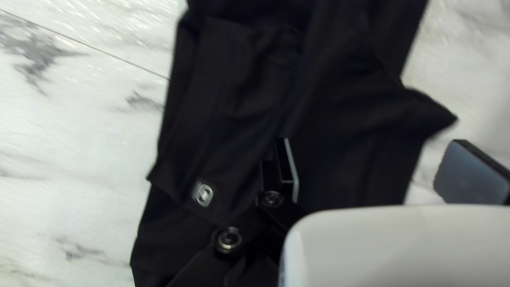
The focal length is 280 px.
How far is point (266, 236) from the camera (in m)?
0.101
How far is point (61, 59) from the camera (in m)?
0.235
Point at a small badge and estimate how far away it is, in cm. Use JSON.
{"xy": [202, 190], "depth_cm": 24.7}
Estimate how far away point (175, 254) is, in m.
0.249
